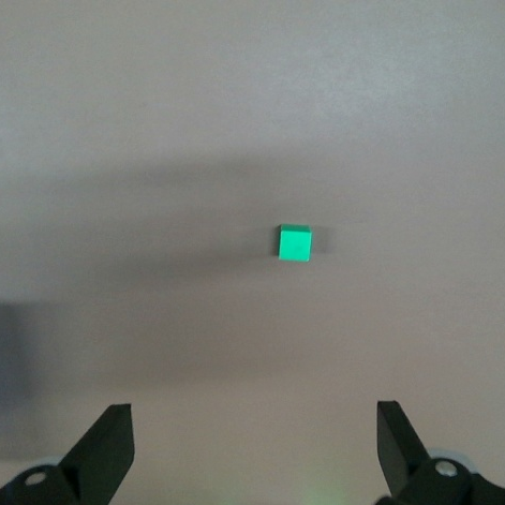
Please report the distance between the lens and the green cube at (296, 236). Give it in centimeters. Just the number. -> 48
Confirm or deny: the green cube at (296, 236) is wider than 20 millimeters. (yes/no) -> yes
